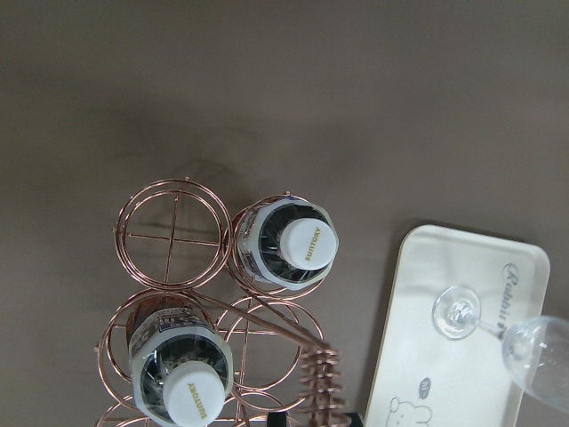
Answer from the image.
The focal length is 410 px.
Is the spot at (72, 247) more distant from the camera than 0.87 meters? No.
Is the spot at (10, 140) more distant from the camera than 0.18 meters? Yes.
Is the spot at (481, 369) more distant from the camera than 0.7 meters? No.
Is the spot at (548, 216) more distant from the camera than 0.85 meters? No.
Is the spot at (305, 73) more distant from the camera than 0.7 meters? No.
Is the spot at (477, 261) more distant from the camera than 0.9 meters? No.
